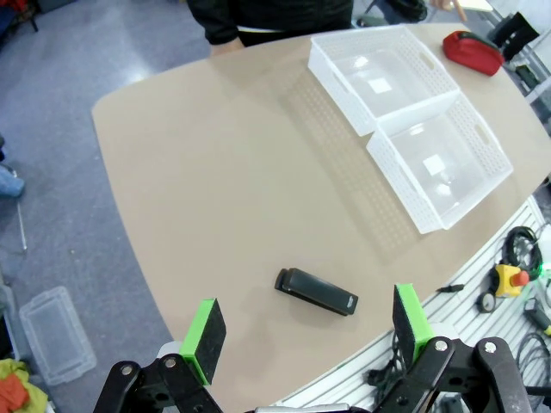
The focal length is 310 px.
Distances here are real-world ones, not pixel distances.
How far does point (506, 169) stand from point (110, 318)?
1.510m

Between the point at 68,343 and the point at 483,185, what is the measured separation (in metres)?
1.628

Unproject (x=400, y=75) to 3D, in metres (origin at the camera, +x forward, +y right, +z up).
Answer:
(0.652, 0.294, 0.323)

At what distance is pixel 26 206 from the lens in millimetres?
1281

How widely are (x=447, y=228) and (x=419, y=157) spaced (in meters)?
0.188

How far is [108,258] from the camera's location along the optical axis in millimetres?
1287

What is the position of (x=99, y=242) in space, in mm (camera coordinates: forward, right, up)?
(1303, -830, -143)

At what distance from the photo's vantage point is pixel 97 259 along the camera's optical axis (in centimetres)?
127.6

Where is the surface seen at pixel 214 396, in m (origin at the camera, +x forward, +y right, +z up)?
(0.384, -0.087, -0.261)

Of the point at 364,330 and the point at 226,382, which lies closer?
the point at 226,382

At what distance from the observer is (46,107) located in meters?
1.476

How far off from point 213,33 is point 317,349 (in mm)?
669

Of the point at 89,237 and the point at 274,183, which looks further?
the point at 89,237

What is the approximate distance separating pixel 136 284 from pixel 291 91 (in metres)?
1.107

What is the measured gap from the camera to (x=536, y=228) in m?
0.768

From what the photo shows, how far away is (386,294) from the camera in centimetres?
47.7

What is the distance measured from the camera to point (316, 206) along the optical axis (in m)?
0.505

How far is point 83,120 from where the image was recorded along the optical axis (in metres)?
1.482

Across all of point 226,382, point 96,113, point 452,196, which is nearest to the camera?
point 226,382

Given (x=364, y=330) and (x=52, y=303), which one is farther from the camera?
(x=52, y=303)

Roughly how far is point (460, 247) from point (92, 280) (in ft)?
4.636

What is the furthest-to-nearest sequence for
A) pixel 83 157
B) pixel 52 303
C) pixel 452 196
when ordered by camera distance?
pixel 83 157 > pixel 52 303 > pixel 452 196

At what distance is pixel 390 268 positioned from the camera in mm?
493
